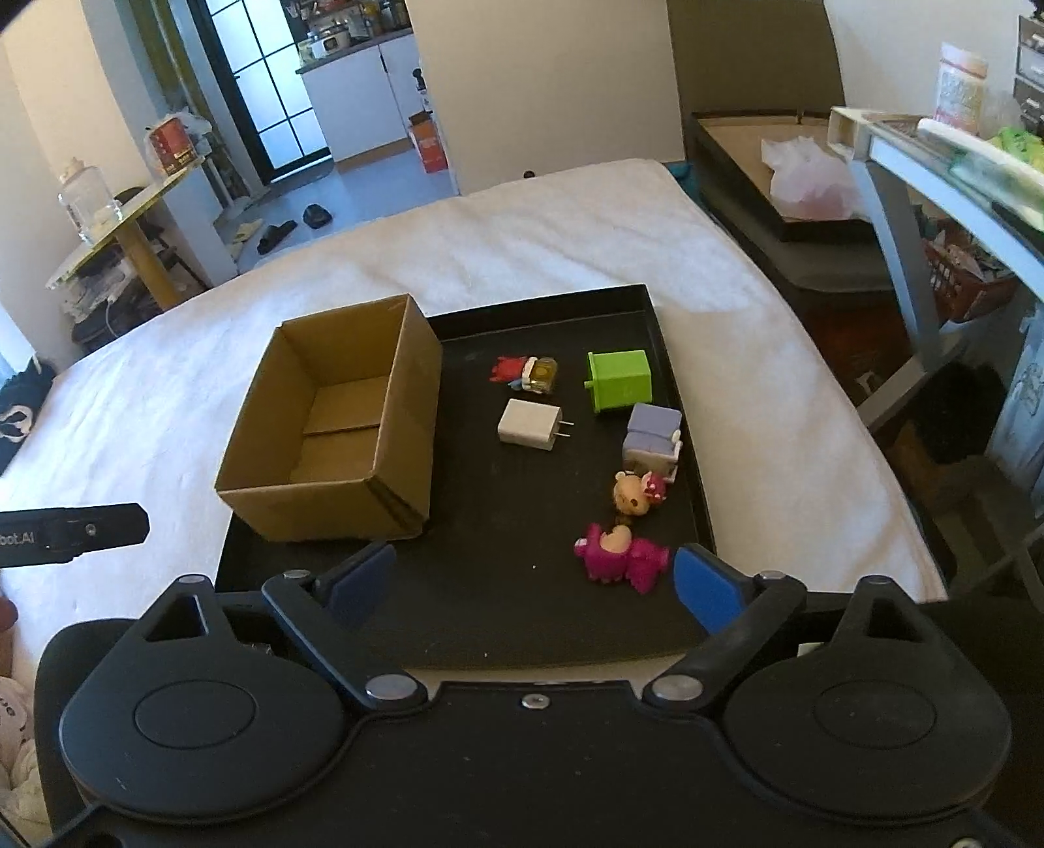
the black tray or the plastic bag farther away: plastic bag
the tan doll or the red-and-yellow toy farther away: red-and-yellow toy
the white-covered bed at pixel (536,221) or the magenta bear farther away: white-covered bed
